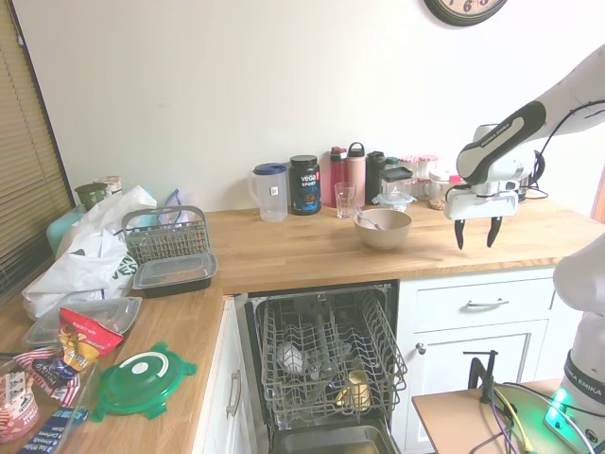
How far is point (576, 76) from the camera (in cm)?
66.1
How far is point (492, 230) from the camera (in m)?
1.07
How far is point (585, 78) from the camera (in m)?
0.64
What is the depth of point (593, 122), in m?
0.69
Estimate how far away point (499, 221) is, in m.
1.06
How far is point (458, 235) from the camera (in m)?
1.08
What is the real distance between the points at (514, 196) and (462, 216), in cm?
14.6
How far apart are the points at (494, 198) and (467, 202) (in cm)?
7.5
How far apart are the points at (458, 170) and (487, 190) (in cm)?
13.9
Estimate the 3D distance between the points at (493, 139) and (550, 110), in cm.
12.1
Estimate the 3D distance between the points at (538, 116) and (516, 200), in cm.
37.1
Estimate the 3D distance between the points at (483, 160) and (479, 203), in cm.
22.6
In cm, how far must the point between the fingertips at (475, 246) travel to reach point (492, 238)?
5.0
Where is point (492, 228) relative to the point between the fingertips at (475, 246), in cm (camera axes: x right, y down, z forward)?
3.8, -5.2, -2.9
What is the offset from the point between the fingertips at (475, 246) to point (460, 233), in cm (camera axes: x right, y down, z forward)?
-5.5, -3.9, -3.2
